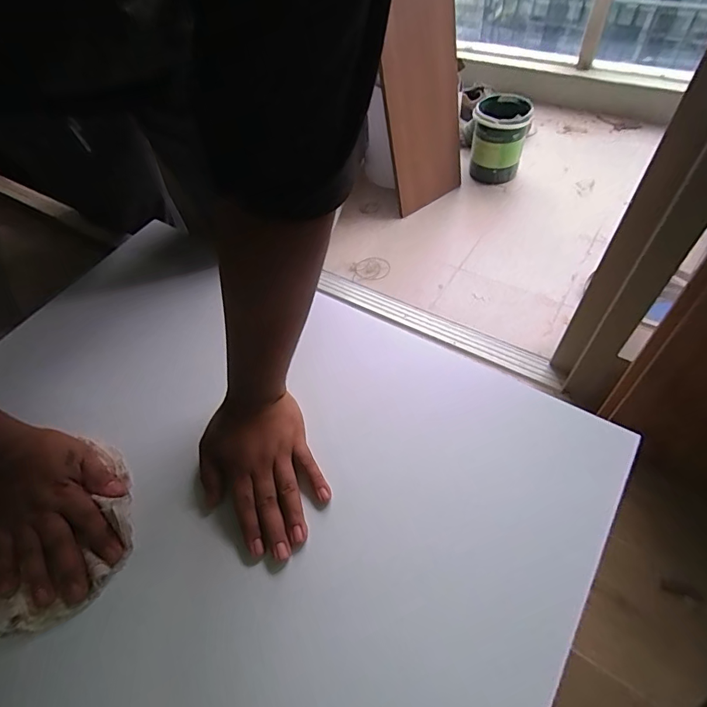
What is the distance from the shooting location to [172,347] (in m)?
0.677

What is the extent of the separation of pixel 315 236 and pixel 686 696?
2.754 feet

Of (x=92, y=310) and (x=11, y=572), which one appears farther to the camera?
(x=92, y=310)

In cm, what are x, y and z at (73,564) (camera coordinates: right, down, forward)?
(-26.4, 20.0, 40.5)

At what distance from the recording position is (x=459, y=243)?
1.346 metres

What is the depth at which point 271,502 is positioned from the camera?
41.8 centimetres

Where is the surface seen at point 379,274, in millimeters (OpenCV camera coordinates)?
(77, -232, 1263)

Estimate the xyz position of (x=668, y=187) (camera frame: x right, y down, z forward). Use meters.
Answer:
(0.425, -0.225, 0.579)

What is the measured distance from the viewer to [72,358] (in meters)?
0.622

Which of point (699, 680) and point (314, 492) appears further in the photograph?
point (699, 680)

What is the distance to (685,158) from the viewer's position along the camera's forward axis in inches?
21.42

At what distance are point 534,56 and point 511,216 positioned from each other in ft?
3.434

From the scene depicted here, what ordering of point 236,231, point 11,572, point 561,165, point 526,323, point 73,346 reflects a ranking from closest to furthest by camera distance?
point 236,231
point 11,572
point 73,346
point 526,323
point 561,165

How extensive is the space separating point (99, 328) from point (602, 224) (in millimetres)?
1398

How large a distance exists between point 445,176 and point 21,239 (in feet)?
3.928

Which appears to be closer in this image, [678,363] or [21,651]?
[21,651]

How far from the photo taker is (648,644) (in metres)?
0.657

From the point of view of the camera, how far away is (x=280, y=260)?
12.65 inches

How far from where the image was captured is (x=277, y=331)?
36.6 cm

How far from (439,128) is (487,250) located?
1.349ft

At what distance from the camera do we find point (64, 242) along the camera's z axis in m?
0.937

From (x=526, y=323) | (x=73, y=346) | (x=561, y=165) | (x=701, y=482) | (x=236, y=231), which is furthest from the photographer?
(x=561, y=165)

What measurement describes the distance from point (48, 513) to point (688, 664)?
88.5 cm
